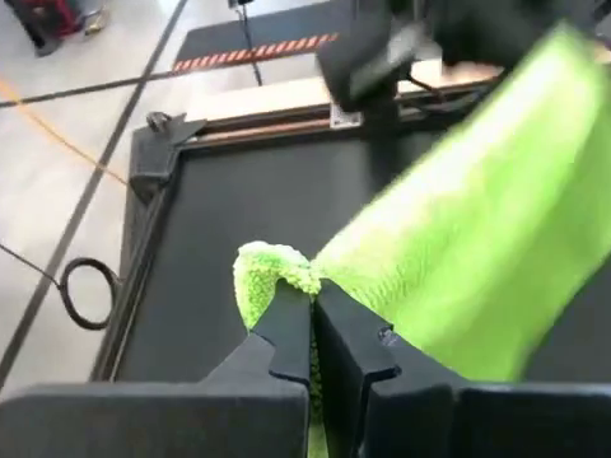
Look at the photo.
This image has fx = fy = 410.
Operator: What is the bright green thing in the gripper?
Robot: It is a fuzzy cloth, like a microfibre towel.
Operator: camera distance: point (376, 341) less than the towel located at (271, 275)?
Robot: Yes.
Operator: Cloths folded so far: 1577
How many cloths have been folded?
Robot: 1577 cloths
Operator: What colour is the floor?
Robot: Light grey with dark lines
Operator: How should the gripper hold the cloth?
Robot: Pinch it firmly by a corner or edge
